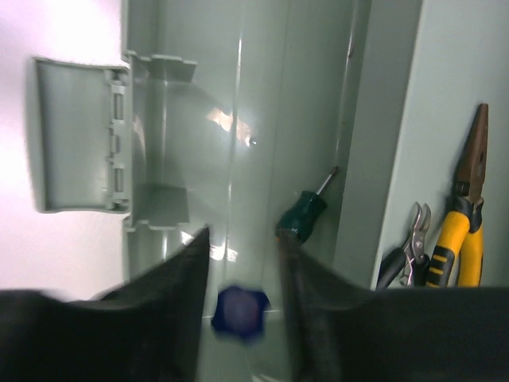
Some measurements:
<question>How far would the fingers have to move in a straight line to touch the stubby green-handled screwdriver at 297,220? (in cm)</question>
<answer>I'd put it at 17 cm.</answer>
